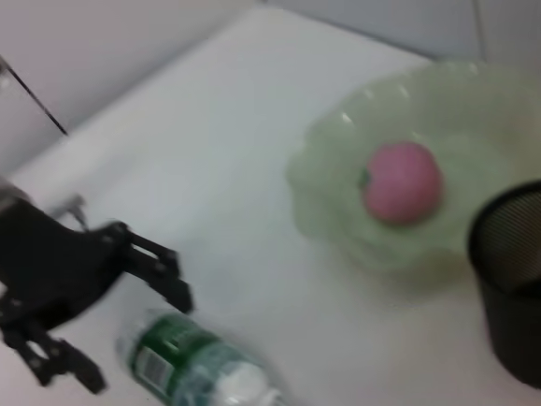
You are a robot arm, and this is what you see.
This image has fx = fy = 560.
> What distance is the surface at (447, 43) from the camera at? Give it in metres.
0.559 m
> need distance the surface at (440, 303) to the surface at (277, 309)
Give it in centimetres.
12.7 cm
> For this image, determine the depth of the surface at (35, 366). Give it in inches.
13.7 in
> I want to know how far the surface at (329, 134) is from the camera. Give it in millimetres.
507 mm
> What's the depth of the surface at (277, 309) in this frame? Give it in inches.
17.9 in
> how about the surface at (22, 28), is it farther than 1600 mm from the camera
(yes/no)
No
